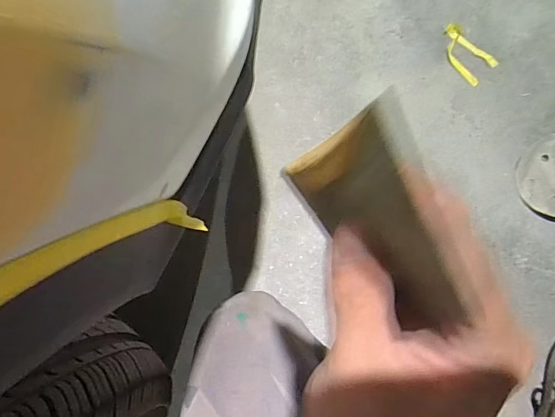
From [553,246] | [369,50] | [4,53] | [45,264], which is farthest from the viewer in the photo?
[369,50]

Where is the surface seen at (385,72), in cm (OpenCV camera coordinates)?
(16.0, -20.0, 60.5)

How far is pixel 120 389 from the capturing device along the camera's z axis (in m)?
0.311

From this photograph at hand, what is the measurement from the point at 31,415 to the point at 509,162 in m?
0.592

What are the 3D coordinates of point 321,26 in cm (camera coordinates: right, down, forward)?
(6.8, -27.8, 63.1)

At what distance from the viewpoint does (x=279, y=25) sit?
63.7 centimetres

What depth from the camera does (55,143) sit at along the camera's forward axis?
0.415ft

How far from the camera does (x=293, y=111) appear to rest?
62.5 centimetres

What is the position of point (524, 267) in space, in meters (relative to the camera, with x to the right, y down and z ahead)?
(0.333, 0.079, 0.546)

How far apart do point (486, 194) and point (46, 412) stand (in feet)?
1.810

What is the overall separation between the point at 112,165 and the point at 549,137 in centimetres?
58.8

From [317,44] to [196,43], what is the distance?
1.557ft

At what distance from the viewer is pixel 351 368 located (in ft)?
0.459

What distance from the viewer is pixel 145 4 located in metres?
0.151

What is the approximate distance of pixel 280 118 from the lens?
2.051ft

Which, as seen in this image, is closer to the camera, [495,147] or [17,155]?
[17,155]

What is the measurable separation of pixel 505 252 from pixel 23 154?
59.2cm

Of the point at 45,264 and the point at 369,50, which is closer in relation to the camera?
the point at 45,264

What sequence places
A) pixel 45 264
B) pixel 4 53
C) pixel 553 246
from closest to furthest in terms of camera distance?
1. pixel 4 53
2. pixel 45 264
3. pixel 553 246

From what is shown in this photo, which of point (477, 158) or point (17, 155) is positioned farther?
point (477, 158)

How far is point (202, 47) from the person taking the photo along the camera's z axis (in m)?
0.205

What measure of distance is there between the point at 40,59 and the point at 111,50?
0.029 m

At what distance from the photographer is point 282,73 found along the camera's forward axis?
2.069 ft
